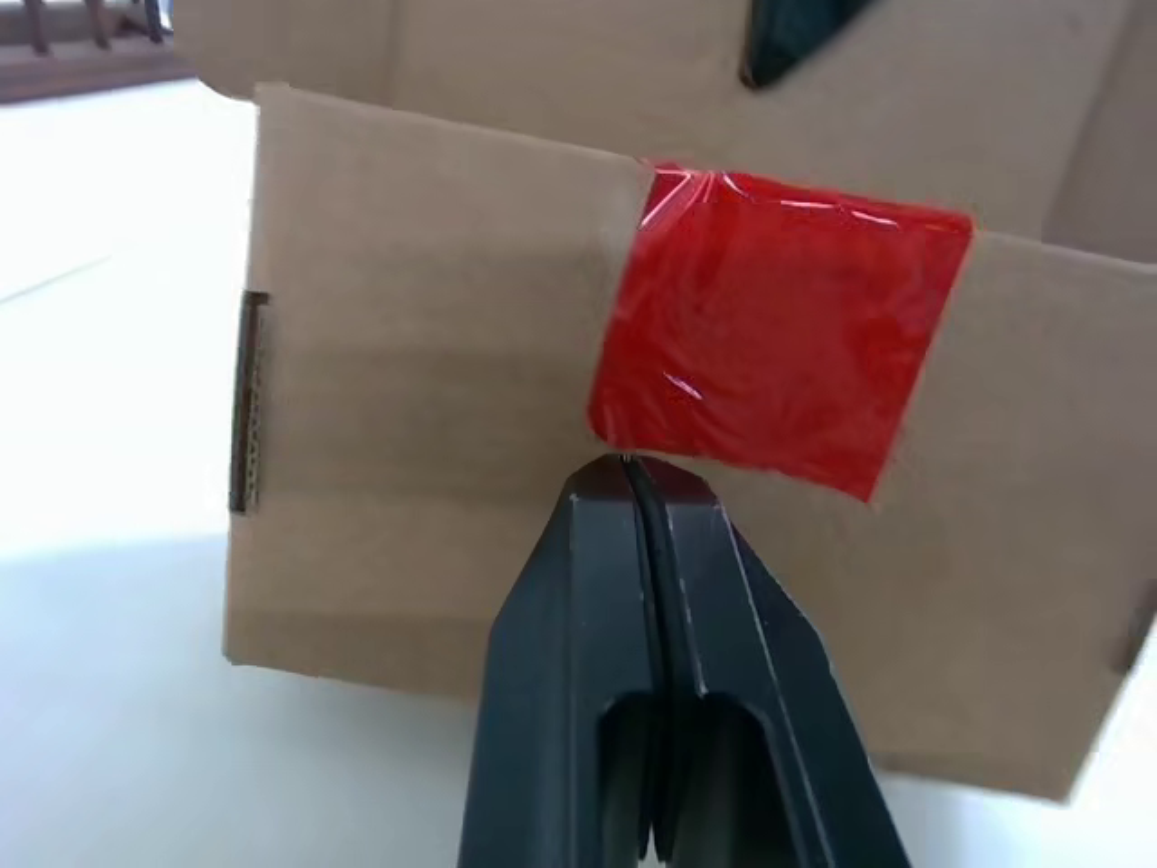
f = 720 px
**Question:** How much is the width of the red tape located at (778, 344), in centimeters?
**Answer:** 4

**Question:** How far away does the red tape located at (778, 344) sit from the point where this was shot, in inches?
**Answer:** 4

